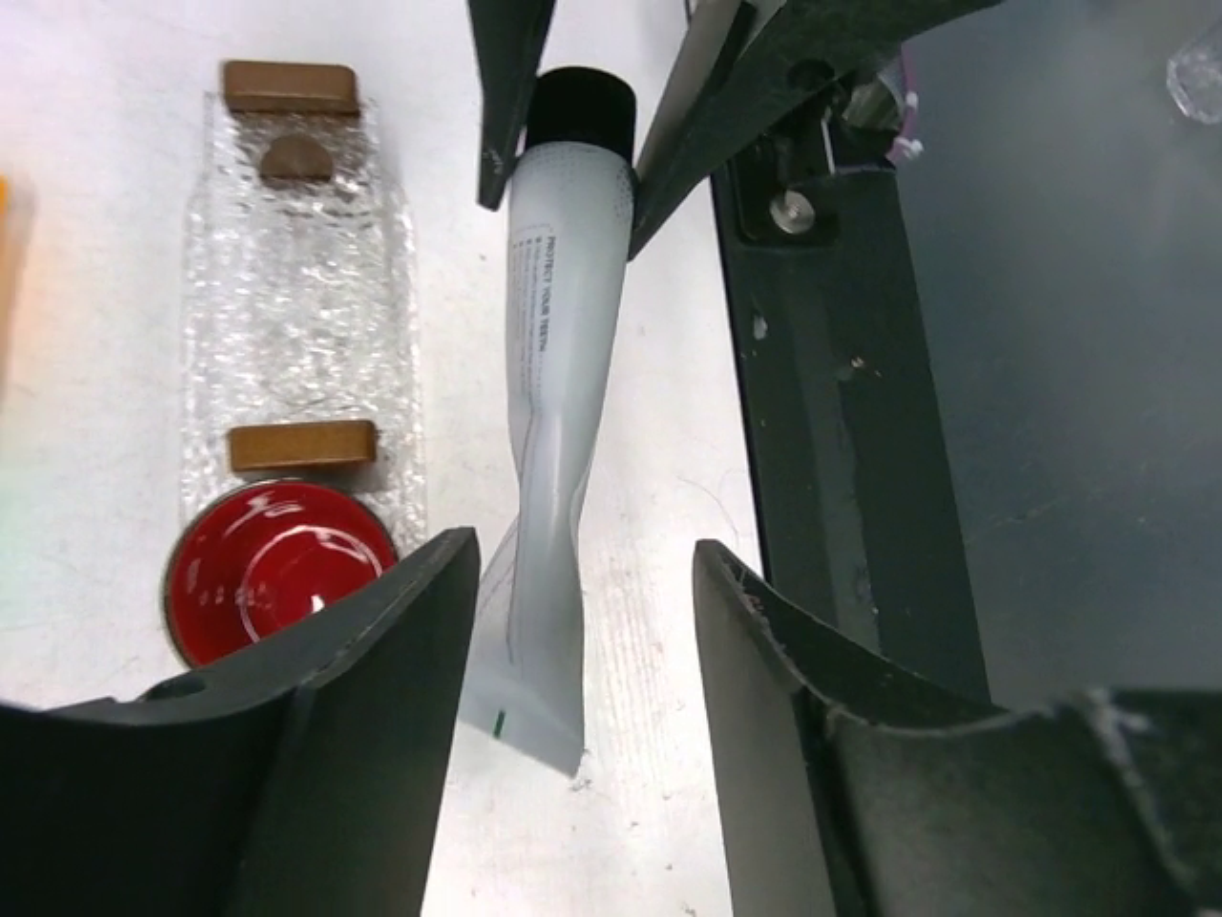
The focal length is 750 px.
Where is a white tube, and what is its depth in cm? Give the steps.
Position in the image: (569, 191)
Edge pixels: (520, 749), (582, 70)
Apparent size = √((582 - 520)² + (749 - 70)²) = 682 px
True size ≈ 15.7 cm
Distance from the camera = focal length · true size / apparent size = 750 · 15.7 / 682 = 17.3 cm
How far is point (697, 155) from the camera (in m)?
0.160
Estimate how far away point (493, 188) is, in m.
0.182
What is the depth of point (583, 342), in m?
0.167
